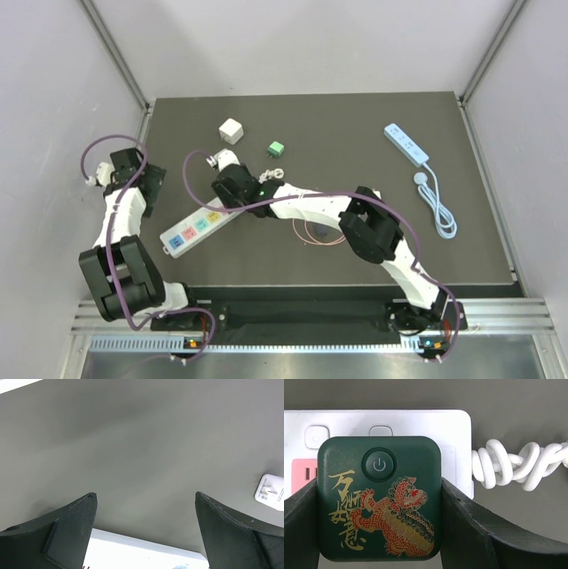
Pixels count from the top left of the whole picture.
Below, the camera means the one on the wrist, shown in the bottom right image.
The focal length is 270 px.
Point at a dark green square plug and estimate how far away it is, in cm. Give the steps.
Position in the image: (380, 496)
Opposite edges: (379, 437), (379, 560)
Size in pixels = 560 - 437 = 123 px
Physical size: about 5.4 cm
Distance from the camera = focal length * physical size / size in pixels = 270 * 5.4 / 123 = 11.9 cm
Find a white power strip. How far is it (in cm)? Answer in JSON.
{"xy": [444, 424], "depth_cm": 17.3}
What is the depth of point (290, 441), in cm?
17.0
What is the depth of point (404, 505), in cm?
11.7
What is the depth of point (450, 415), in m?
0.17
